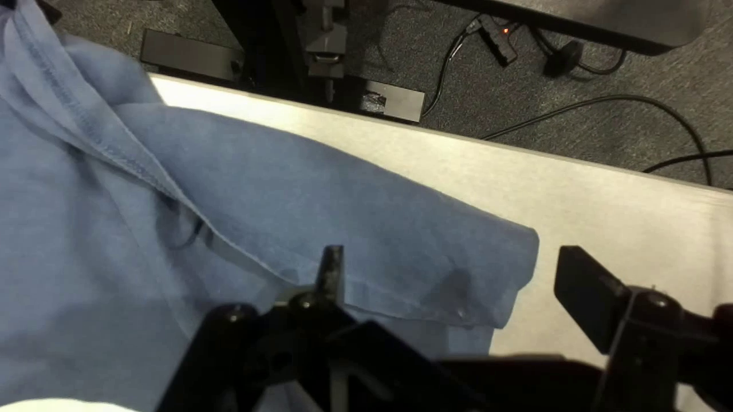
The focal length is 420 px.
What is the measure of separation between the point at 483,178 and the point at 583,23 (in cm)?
9.8

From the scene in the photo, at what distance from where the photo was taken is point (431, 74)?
1.027 m

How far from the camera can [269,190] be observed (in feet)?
0.758

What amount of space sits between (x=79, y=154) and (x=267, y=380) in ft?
0.668

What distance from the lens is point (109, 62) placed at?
23.8 cm

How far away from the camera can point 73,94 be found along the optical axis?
0.701 ft

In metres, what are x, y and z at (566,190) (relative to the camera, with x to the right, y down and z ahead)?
(0.125, -0.010, 0.265)

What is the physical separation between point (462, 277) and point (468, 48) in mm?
915

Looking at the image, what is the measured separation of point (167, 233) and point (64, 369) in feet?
0.352

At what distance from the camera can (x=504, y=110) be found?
1043 millimetres

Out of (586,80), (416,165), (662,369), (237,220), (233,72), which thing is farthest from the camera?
(586,80)

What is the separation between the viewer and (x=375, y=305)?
0.248 meters

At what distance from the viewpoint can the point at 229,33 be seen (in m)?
0.992

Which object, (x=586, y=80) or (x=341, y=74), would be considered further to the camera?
(x=586, y=80)

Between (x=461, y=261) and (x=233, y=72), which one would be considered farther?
(x=233, y=72)

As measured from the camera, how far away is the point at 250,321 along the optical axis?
107 mm

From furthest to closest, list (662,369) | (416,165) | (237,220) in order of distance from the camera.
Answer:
1. (416,165)
2. (237,220)
3. (662,369)

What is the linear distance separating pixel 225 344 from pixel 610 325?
0.361 ft

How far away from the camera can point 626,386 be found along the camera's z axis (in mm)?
76

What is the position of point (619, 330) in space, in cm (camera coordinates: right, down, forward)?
(5.7, 2.8, 9.6)

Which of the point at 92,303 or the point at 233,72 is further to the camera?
the point at 233,72

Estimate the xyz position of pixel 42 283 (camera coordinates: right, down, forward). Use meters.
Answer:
(-0.192, 0.045, 0.248)

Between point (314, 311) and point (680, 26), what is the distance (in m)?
0.224
